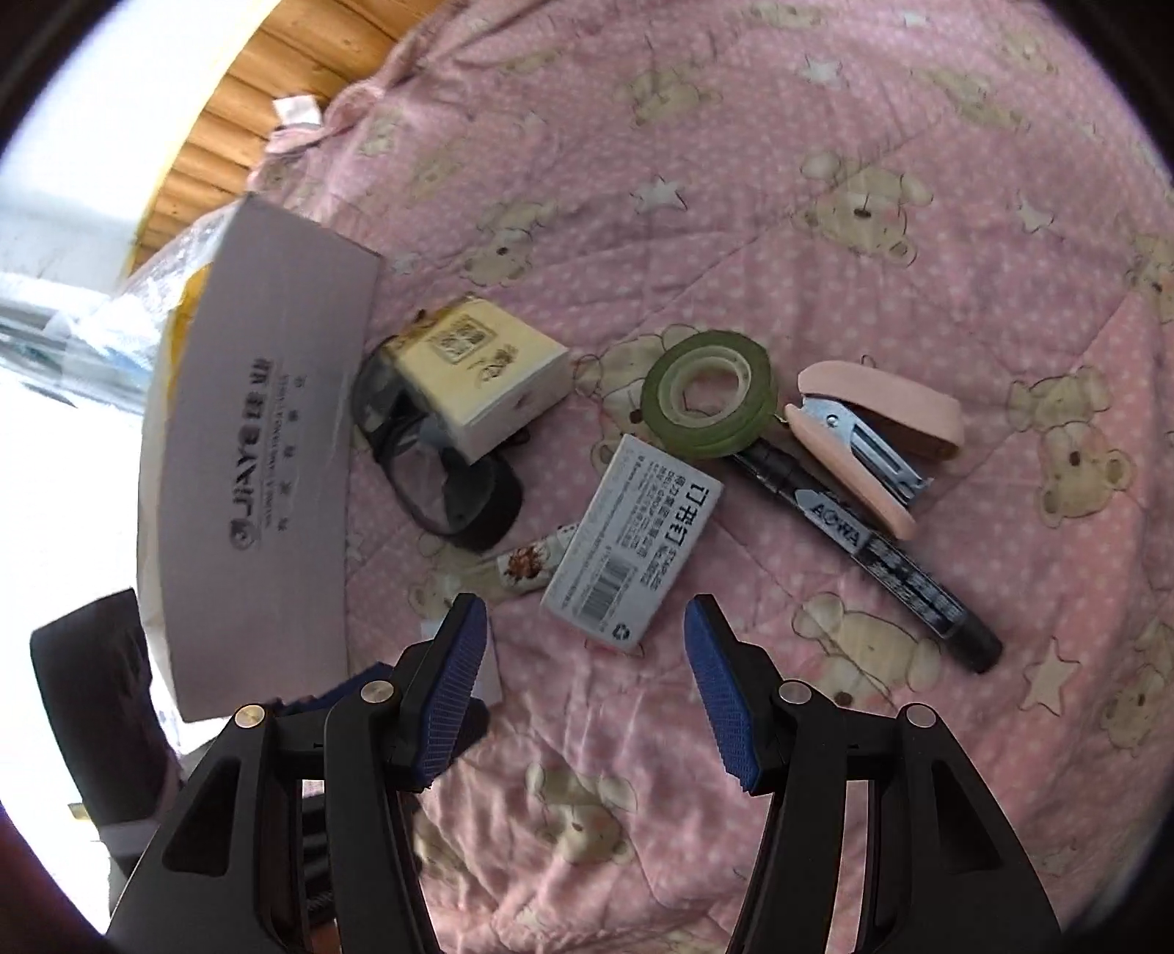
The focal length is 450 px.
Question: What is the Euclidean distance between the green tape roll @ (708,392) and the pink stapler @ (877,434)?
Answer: 2.5 inches

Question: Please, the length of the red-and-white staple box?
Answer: 2.7 inches

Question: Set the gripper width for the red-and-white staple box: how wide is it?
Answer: 1.5 inches

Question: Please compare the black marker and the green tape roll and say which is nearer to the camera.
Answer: the black marker

